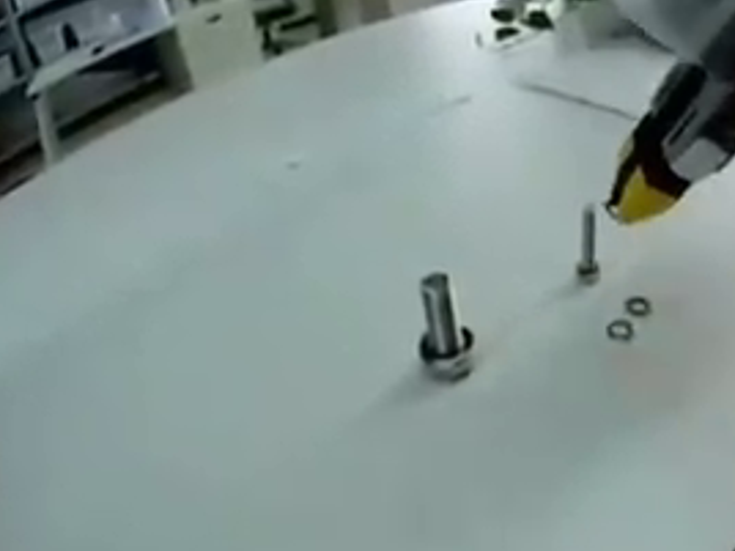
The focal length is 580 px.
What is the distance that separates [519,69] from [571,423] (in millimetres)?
666

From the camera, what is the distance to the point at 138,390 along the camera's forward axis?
425mm

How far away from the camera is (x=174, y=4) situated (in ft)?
10.435

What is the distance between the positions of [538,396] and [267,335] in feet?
0.691

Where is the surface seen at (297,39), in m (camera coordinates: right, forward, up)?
(-0.623, 4.520, 1.957)

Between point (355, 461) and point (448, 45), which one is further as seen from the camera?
point (448, 45)

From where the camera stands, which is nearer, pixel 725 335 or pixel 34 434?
pixel 725 335

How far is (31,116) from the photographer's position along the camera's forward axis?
14.967 feet

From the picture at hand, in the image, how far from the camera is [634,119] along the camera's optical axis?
2.055 ft

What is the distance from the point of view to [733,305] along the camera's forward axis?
35.6 centimetres

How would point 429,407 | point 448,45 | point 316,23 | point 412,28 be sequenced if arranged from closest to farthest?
point 429,407
point 448,45
point 412,28
point 316,23

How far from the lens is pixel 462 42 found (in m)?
1.018

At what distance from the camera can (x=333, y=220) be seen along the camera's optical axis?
0.554 m

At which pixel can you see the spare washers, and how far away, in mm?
(637, 308), 374 mm

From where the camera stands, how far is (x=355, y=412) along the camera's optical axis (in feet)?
1.172

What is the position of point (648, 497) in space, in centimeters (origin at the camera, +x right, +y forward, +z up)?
(14.6, 26.1, -11.3)

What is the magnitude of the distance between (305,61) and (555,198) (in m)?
0.765

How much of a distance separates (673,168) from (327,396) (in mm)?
255
